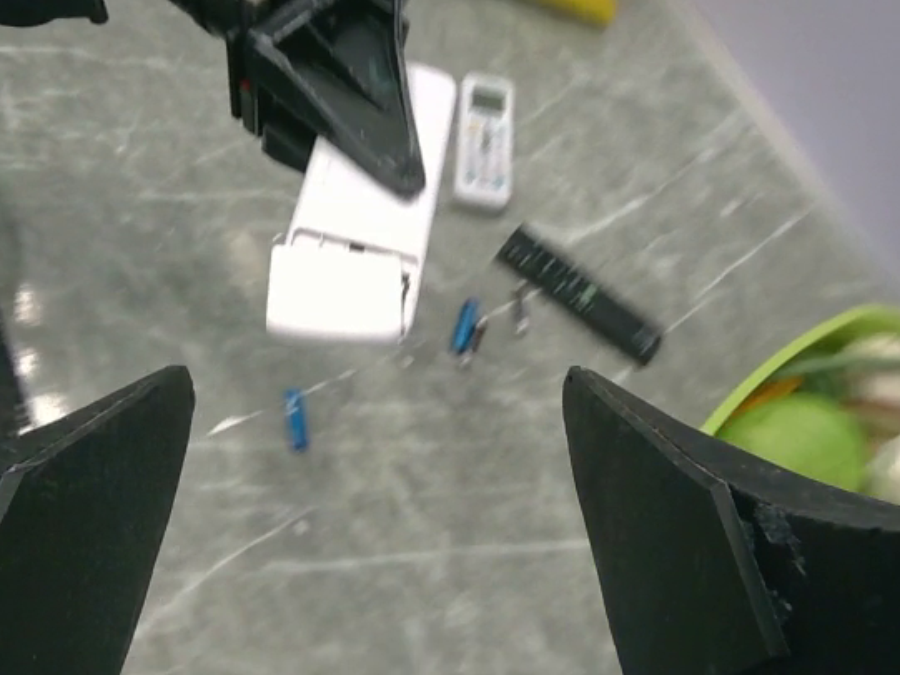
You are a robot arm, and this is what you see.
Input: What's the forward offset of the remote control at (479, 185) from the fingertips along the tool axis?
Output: Approx. 34.6 centimeters.
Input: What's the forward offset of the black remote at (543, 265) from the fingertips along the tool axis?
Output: Approx. 28.9 centimeters.
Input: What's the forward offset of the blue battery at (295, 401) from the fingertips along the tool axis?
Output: Approx. 16.2 centimeters.
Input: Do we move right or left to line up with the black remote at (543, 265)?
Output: Right.
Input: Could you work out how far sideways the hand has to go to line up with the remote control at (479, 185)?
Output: Right by 7.1 centimeters.
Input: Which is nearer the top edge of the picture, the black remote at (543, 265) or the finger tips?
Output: The black remote at (543, 265).
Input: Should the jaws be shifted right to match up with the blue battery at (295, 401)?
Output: No.
